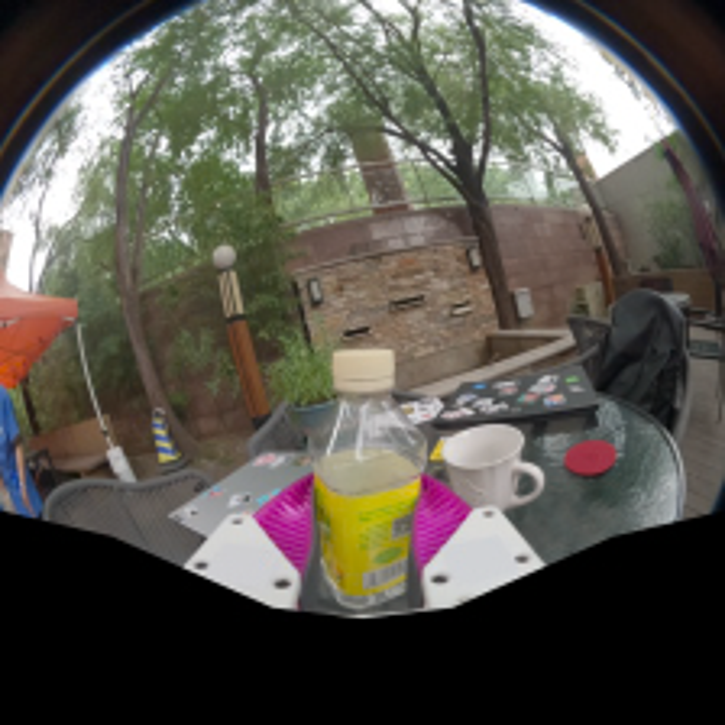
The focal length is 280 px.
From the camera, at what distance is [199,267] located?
2.478 metres

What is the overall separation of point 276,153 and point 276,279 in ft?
5.677

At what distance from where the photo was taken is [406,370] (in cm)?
341.8

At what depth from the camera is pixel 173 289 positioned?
2442 millimetres

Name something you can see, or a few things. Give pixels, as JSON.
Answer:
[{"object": "yellow-labelled bottle", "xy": [367, 487]}, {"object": "cup", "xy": [490, 464]}]

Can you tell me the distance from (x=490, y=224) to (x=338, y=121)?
2497 millimetres

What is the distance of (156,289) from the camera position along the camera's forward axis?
2.397m

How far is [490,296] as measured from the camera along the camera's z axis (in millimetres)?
3587

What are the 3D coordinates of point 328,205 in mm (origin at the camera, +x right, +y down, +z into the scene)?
(-424, -1839, 2973)

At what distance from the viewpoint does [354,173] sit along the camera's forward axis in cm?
296.2

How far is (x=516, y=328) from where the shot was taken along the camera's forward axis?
3.611 meters

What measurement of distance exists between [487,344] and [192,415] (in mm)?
3800

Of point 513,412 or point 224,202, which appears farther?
point 224,202

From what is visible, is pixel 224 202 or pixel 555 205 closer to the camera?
pixel 224 202

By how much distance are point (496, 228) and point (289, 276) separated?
2898 mm

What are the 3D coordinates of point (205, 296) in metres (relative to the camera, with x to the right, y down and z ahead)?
(-1.635, -0.667, 2.531)

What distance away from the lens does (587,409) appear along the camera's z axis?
16.37 inches

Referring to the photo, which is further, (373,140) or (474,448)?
(373,140)
